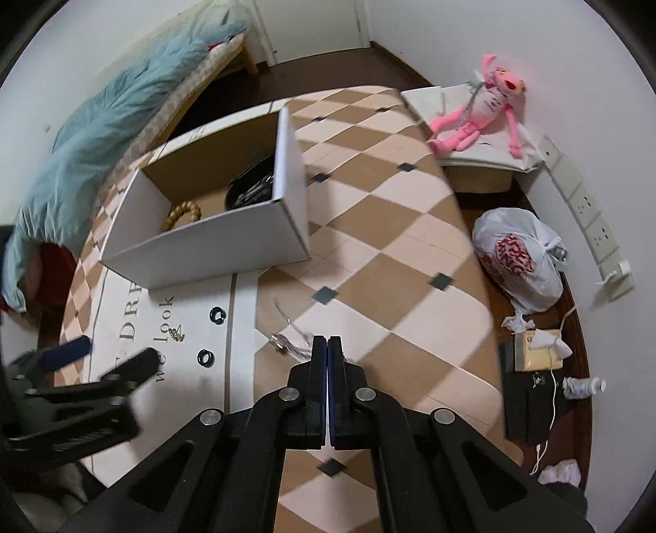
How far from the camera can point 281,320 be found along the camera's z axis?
7.08 inches

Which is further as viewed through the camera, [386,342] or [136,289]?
[136,289]

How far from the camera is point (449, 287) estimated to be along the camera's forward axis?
165 millimetres

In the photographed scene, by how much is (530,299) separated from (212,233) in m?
0.664

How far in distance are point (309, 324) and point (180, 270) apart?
0.119 m

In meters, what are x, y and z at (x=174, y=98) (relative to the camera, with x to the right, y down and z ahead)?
(-0.549, -0.657, 0.615)

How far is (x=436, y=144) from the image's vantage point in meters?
0.485

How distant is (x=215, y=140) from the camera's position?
7.86 inches

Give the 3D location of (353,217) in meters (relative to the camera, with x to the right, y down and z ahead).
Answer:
(0.023, -0.051, 0.204)

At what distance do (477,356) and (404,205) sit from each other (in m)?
0.132

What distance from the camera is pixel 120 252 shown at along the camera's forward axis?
0.491ft

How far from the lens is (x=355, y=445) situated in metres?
0.067

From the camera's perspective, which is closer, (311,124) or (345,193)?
(345,193)

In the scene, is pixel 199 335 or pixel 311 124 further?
pixel 311 124

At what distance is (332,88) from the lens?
1.185 meters

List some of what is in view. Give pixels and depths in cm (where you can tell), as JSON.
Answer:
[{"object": "silver chain", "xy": [287, 345]}, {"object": "dark watch", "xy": [252, 187]}, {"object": "wooden bead bracelet", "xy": [183, 215]}, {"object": "checked cover", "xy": [390, 230], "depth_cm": 19.3}, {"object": "pink plush toy", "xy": [484, 111], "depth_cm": 49.9}, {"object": "white cardboard box", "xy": [213, 254], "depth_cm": 17.4}]

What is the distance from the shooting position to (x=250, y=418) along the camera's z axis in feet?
0.215

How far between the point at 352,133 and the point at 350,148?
0.103ft
